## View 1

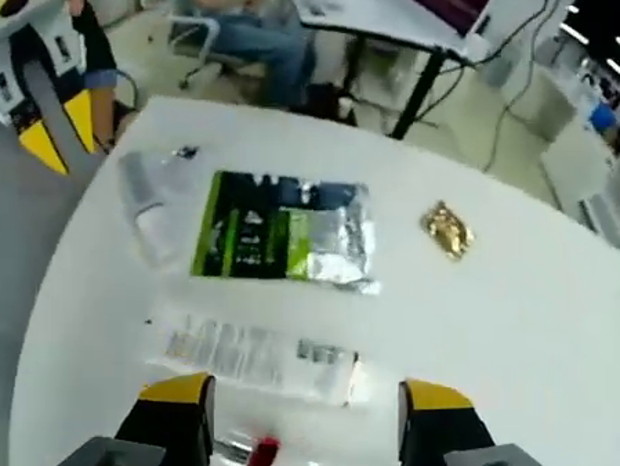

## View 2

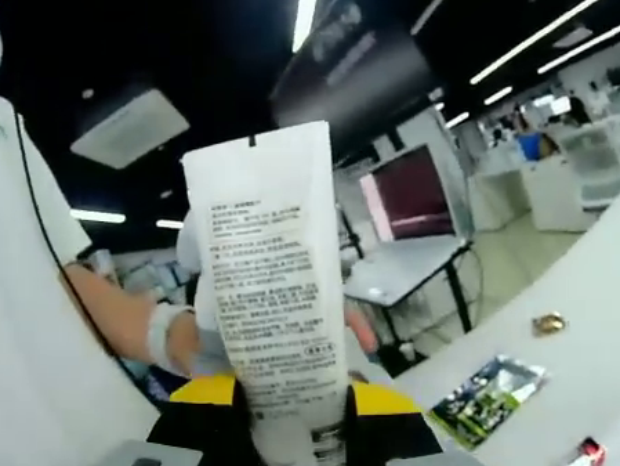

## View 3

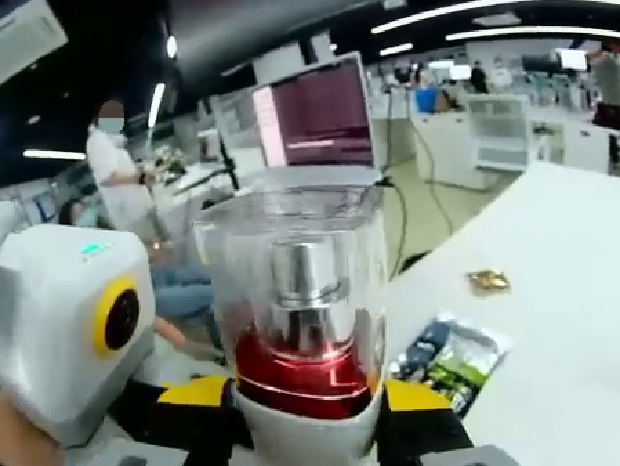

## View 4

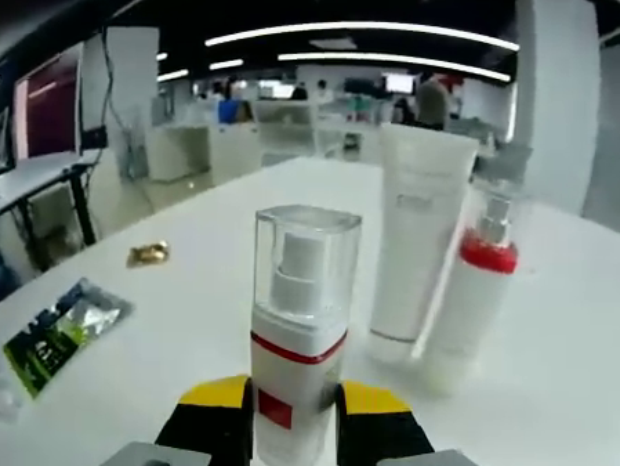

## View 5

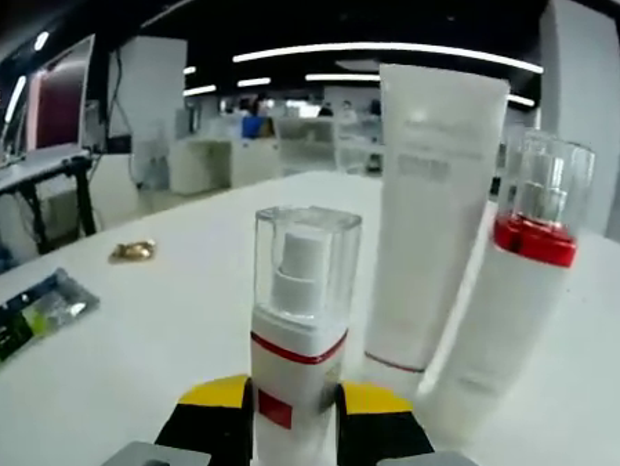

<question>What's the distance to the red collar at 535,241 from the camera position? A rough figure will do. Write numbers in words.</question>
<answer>Eighty-six millimetres.</answer>
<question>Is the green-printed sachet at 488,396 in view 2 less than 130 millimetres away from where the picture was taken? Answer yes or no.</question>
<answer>No.</answer>
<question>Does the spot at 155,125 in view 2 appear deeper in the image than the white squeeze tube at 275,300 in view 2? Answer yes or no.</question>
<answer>Yes.</answer>
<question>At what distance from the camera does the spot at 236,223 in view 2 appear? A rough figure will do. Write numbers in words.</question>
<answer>Eighty-five millimetres.</answer>
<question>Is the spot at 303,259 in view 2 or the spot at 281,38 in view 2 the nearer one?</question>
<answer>The spot at 303,259 in view 2.</answer>
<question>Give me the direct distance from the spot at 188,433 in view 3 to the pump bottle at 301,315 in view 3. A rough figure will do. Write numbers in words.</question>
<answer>Forty-five millimetres.</answer>
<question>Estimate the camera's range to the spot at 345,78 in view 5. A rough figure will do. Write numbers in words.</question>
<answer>Four thousand five hundred forty-nine millimetres.</answer>
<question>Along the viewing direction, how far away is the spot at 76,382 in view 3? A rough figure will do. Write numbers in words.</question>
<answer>Fifty-nine millimetres.</answer>
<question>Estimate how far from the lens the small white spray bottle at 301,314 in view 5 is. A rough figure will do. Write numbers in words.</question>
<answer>Eighty-one millimetres.</answer>
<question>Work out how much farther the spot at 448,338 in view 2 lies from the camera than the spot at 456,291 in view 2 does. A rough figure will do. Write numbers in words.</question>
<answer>Eight hundred ninety-five millimetres.</answer>
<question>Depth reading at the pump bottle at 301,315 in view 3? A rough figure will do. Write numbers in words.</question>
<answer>Sixty millimetres.</answer>
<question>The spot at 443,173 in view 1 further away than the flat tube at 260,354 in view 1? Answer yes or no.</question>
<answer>Yes.</answer>
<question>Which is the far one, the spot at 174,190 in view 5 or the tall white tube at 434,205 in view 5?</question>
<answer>The spot at 174,190 in view 5.</answer>
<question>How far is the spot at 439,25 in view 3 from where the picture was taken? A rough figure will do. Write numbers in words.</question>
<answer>Three thousand four hundred ninety-three millimetres.</answer>
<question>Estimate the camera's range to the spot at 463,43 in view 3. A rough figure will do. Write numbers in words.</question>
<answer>Three thousand four hundred eighty-one millimetres.</answer>
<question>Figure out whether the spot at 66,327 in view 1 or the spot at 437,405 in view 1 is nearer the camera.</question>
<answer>The spot at 437,405 in view 1.</answer>
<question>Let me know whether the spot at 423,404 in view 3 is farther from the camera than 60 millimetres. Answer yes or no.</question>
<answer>Yes.</answer>
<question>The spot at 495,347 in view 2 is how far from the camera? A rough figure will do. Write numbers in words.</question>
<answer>Three hundred ninety-six millimetres.</answer>
